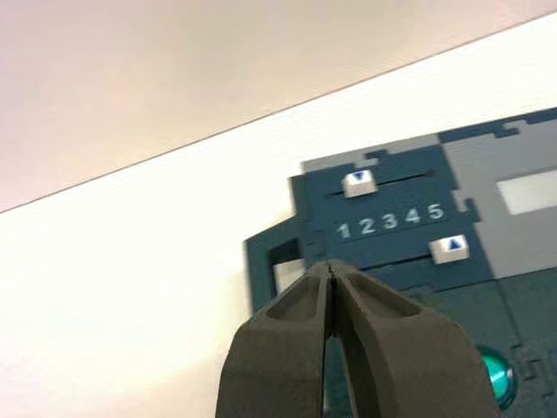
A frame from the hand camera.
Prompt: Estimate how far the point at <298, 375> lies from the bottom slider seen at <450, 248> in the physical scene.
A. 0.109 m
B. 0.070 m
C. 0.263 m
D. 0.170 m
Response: D. 0.170 m

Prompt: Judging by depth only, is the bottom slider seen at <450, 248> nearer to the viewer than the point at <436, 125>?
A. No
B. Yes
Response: B. Yes

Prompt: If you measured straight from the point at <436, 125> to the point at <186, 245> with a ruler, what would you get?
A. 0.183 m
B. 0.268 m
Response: B. 0.268 m

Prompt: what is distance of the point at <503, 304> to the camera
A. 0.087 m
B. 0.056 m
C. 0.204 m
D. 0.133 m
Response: C. 0.204 m

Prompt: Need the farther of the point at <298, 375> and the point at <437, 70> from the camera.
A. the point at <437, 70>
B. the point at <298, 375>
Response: A. the point at <437, 70>

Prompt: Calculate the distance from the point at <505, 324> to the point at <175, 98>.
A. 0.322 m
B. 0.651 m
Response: A. 0.322 m

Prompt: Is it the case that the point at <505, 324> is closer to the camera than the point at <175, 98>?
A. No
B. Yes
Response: B. Yes

